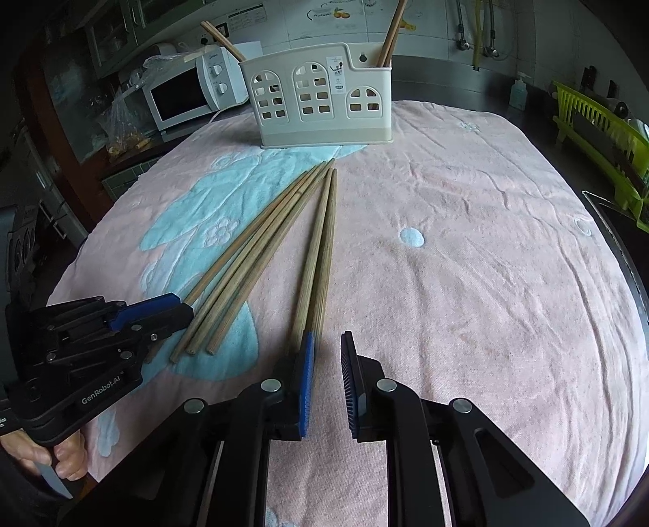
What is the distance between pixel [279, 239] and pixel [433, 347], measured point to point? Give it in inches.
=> ~5.4 inches
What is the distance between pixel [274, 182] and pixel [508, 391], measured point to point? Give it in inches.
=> ~11.1 inches
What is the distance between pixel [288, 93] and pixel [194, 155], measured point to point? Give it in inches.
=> ~9.3 inches
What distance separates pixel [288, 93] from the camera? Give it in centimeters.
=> Looks like 25.4 centimeters.
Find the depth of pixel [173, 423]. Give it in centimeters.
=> I'd say 5.6 centimeters.
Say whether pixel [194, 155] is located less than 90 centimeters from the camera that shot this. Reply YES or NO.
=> YES.
